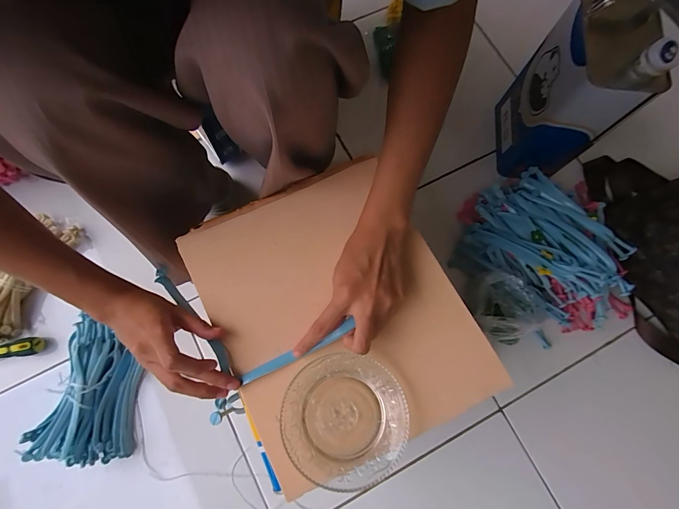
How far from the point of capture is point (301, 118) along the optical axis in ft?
0.910

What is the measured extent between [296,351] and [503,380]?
0.204m

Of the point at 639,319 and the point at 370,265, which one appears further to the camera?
the point at 639,319

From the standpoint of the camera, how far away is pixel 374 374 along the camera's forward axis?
1.095 ft

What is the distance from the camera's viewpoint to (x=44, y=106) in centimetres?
22.4

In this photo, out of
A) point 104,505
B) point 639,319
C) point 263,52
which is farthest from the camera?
point 639,319

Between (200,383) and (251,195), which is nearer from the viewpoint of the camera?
(200,383)

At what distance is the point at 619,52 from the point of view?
512 mm

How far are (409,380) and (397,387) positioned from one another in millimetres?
23

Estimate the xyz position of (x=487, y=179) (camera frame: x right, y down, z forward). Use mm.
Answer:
(287, -146, 695)

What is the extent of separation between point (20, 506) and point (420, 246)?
0.671 meters

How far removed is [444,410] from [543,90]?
505mm

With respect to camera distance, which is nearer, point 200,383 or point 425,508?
point 200,383

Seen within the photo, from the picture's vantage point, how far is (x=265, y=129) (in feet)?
0.903

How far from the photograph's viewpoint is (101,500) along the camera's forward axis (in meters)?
0.498

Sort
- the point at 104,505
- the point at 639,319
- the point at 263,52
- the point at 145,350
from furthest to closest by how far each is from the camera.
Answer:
the point at 639,319
the point at 104,505
the point at 145,350
the point at 263,52

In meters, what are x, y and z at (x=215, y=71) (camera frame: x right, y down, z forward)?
(-0.085, -0.125, 0.240)

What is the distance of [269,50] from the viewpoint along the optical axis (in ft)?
0.739

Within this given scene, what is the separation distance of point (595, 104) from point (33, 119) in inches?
24.27

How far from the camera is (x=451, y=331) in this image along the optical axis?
1.177 feet

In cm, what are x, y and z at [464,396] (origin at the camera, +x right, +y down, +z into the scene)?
(12.1, 13.9, 34.1)

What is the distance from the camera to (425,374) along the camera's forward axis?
1.138ft

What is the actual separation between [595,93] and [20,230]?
2.173 ft
